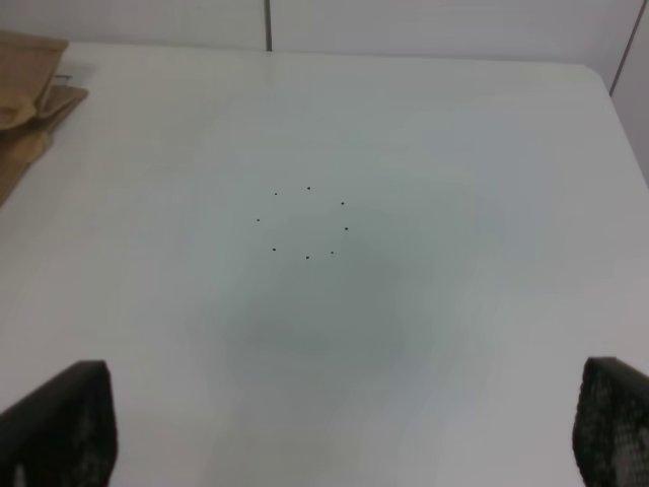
1. Depth-wise, the point at (569, 444) or the point at (145, 219): which comes first?
the point at (569, 444)
2. From the camera, how far is the bag located at (26, 91)? Round it. Don't use digits.
twenty-four inches
3. Check if the point at (140, 127) is closer to camera than the point at (605, 84).
yes
